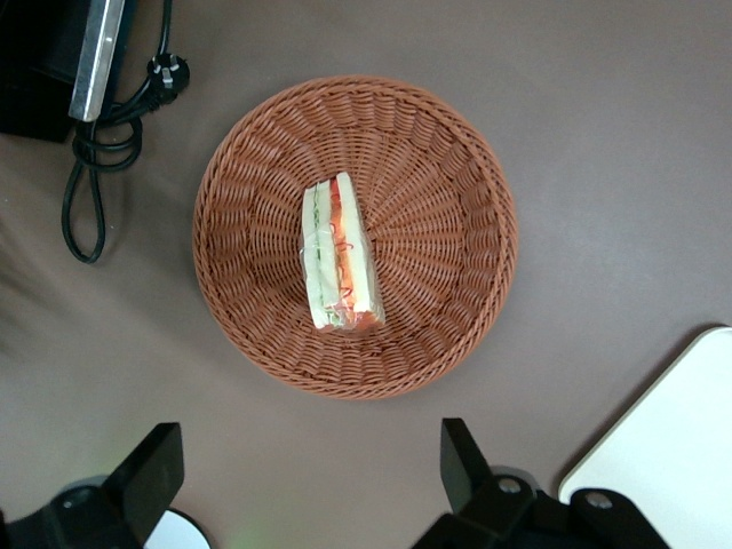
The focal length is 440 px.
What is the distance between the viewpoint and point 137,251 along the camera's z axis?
47.1 cm

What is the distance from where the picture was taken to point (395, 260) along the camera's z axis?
1.419 ft

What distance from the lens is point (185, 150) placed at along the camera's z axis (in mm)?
447

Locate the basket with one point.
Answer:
(458, 228)

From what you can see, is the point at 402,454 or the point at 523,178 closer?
the point at 523,178

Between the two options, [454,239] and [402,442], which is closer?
[454,239]

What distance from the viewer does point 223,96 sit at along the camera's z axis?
435 millimetres

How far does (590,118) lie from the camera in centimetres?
41.7

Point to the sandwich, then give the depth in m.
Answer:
(339,255), 0.359 m

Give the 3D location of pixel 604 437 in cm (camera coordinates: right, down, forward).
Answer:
(25.0, 16.7, 46.8)

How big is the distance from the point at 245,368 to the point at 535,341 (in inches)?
12.34

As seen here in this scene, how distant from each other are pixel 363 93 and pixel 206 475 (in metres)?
0.452

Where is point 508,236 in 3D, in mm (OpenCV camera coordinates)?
(121, -39, 384)

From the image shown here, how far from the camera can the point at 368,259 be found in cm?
38.4

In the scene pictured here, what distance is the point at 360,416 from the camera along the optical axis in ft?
1.611

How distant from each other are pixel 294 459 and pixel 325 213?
291mm

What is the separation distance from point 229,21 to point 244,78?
5.3 centimetres

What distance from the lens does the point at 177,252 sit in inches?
18.43

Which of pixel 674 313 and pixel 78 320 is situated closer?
pixel 674 313
